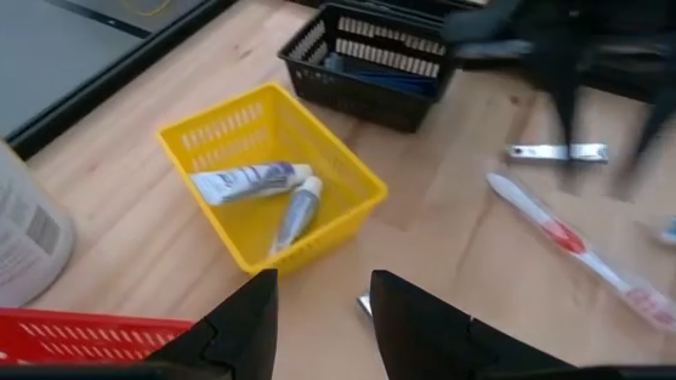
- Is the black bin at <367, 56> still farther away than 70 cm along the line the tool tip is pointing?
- No.
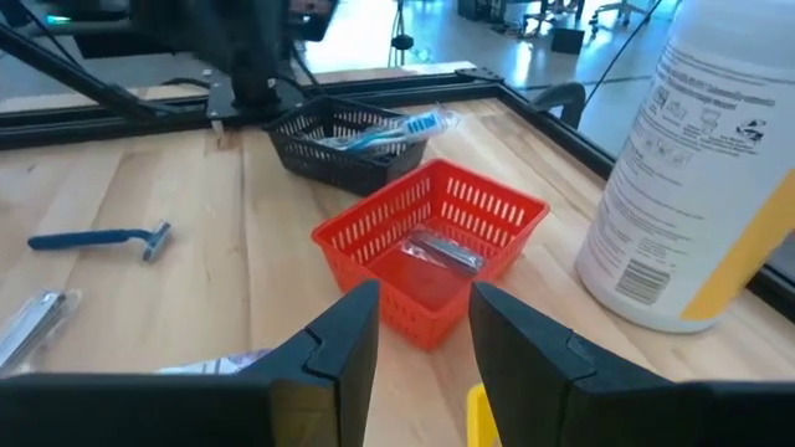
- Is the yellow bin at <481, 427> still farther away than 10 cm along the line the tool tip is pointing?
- No.
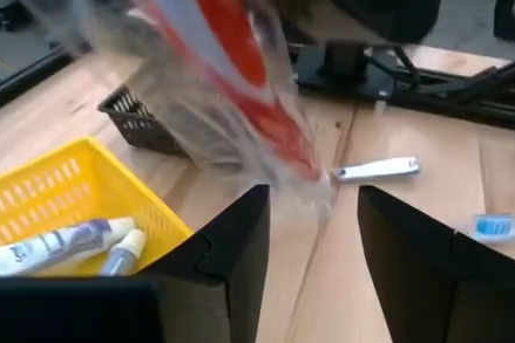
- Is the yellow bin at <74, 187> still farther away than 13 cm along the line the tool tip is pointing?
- Yes.
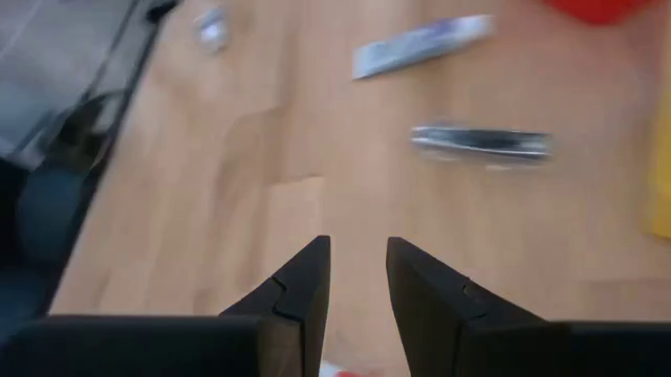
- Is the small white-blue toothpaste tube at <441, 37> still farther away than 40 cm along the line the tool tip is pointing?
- No.
